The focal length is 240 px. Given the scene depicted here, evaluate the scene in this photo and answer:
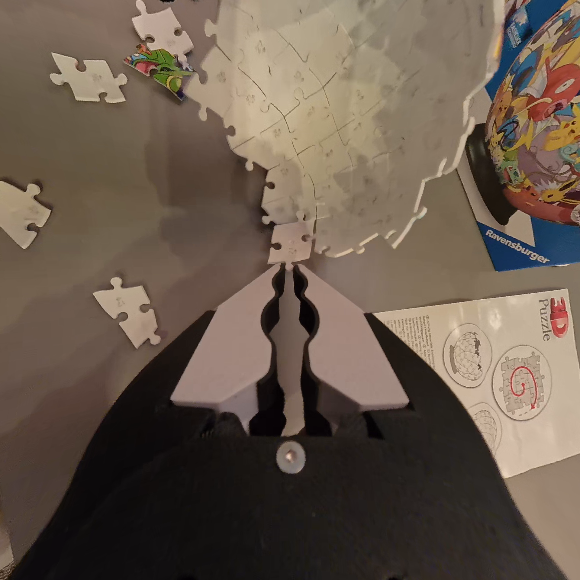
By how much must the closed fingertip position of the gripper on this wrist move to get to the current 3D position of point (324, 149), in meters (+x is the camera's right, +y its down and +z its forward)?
(0.022, -0.077, 0.006)

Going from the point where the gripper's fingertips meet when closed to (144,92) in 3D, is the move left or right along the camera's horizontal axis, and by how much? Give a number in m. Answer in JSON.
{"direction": "left", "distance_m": 0.094}

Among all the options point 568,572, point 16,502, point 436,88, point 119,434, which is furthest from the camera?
point 568,572

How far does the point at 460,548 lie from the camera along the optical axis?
0.039 meters

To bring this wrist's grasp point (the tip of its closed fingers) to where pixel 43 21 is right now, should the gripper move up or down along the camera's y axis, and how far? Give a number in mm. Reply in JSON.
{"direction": "up", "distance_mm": 146}

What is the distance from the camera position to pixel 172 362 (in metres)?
0.074

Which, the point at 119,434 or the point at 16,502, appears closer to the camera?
the point at 119,434

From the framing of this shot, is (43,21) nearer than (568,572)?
Yes

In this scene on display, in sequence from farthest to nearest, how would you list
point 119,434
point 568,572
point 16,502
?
1. point 568,572
2. point 16,502
3. point 119,434

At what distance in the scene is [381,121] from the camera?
0.136 metres

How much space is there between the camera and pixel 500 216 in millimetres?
191

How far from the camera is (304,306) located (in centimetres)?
10.4

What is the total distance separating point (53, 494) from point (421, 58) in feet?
0.952

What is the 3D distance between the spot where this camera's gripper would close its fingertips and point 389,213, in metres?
0.063

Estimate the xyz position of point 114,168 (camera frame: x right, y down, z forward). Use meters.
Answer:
(-0.109, -0.076, 0.151)

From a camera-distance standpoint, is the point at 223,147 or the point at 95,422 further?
the point at 223,147

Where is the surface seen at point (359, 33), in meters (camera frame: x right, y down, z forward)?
(0.033, -0.123, 0.117)

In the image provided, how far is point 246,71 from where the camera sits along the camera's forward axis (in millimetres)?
129

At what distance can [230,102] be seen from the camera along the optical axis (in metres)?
0.137

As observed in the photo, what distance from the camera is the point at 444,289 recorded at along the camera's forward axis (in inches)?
7.87

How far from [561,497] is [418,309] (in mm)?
217

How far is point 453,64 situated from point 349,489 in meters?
0.148

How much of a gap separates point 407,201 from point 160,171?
151mm

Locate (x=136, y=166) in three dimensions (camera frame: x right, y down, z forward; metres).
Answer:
(-0.097, -0.078, 0.154)

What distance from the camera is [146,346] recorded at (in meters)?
0.150

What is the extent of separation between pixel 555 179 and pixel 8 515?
374mm

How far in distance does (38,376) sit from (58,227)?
0.282 feet
